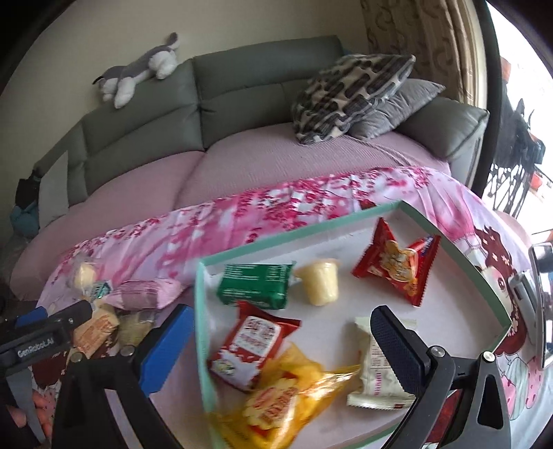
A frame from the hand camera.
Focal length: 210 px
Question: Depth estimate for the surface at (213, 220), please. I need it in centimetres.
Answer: Approximately 34.7 centimetres.

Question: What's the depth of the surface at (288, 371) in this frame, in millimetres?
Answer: Approximately 130 millimetres.

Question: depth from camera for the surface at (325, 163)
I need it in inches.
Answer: Approximately 17.6 inches.

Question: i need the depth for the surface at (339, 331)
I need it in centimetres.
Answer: Approximately 18.4 centimetres.

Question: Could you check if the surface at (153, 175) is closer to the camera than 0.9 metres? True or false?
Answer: True.

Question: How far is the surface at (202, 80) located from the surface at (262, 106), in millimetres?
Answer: Approximately 366 millimetres.

